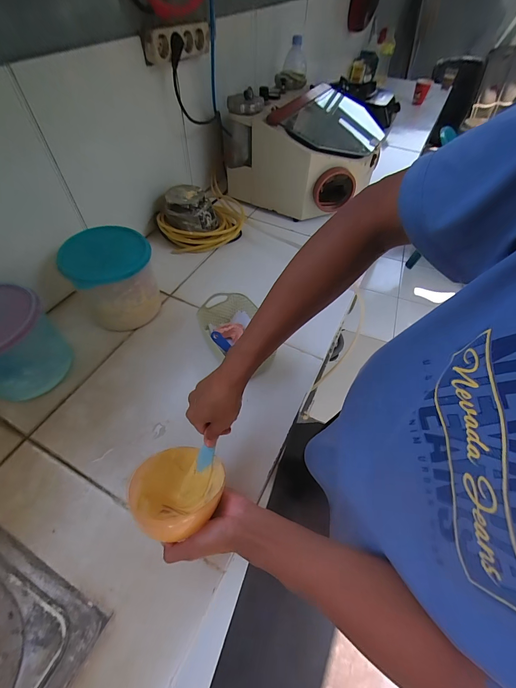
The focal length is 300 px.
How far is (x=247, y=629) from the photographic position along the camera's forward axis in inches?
40.26

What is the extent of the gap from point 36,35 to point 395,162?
4.530 ft

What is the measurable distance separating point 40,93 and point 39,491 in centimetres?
83.3

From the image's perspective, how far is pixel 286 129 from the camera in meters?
0.756

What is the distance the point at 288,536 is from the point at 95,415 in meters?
0.396

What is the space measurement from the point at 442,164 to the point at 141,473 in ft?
1.479

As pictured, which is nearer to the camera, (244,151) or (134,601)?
(134,601)

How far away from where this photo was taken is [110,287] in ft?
1.769

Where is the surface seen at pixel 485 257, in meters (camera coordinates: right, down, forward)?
(0.195, -0.074, 0.254)

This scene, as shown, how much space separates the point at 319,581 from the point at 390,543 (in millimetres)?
84

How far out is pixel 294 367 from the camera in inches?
24.00

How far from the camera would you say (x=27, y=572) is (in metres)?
0.405

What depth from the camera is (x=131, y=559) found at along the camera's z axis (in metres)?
0.413

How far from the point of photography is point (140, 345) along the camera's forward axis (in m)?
0.621

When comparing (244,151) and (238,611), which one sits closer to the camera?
(244,151)

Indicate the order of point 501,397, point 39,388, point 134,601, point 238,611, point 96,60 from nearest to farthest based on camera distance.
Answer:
point 501,397, point 134,601, point 39,388, point 96,60, point 238,611

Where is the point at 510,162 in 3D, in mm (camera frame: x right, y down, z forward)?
(167, -120, 196)

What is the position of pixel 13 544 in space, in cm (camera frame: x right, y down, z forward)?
(-34.9, 28.5, 42.4)

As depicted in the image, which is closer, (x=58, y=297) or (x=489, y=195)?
(x=489, y=195)

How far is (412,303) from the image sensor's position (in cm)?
197.3

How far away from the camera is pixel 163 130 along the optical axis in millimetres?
791

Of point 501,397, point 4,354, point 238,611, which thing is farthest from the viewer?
point 238,611

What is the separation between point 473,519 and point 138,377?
53.7 cm
